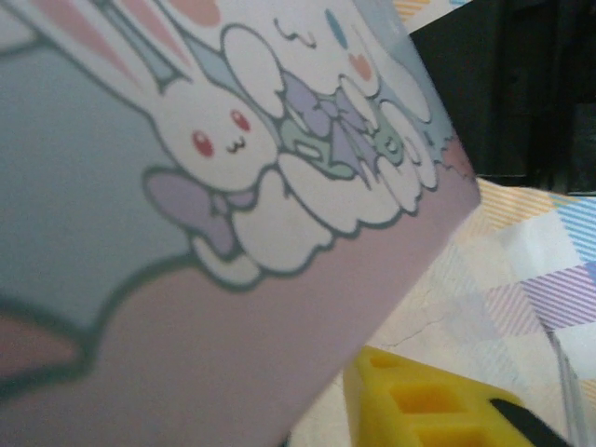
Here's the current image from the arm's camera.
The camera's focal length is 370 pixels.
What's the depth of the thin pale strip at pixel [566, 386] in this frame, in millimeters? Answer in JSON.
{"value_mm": 476}
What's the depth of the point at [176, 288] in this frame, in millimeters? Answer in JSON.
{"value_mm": 40}
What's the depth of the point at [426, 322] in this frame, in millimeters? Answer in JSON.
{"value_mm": 226}
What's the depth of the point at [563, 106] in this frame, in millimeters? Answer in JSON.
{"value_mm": 102}
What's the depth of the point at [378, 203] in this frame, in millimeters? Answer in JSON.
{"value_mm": 72}
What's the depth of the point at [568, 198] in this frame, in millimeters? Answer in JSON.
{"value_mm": 506}
